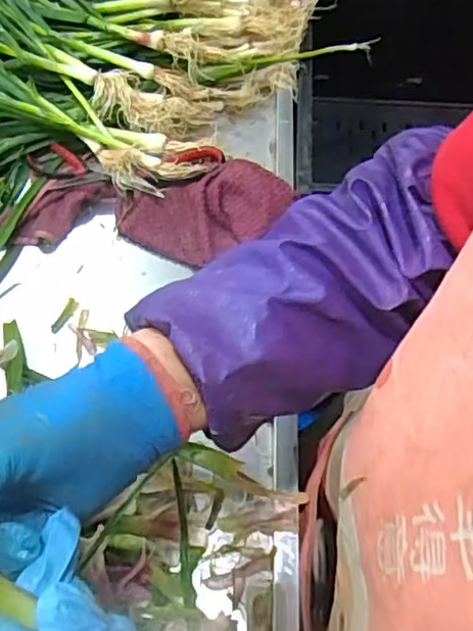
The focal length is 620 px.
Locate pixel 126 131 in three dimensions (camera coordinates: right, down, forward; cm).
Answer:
(-12.3, -20.6, 66.5)

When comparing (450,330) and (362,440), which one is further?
(362,440)

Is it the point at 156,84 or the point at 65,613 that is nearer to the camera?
the point at 65,613

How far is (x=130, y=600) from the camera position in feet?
1.476

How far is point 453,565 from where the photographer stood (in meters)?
0.230

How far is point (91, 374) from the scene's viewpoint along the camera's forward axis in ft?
1.007

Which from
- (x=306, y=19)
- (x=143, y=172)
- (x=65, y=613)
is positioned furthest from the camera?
(x=306, y=19)

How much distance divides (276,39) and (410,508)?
64.0cm

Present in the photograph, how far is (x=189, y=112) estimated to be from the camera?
69.3 cm

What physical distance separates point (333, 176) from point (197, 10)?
15.91 inches

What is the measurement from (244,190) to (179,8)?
0.297 meters

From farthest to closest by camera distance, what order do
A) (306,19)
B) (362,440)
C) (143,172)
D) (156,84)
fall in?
(306,19)
(156,84)
(143,172)
(362,440)

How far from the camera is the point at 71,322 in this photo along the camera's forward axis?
599 millimetres

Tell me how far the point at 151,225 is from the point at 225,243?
8.1 centimetres

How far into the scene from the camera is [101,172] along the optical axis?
0.653 meters

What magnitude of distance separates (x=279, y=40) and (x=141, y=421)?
0.603 metres

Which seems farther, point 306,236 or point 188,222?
point 188,222

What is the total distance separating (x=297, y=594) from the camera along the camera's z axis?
0.484 m

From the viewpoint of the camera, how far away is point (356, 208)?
1.178ft

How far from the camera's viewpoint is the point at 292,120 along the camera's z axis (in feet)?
2.320

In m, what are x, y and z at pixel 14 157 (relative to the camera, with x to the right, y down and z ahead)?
(-0.256, -0.183, 0.676)

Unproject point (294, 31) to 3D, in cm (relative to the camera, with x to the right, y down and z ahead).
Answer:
(7.1, -35.6, 75.9)
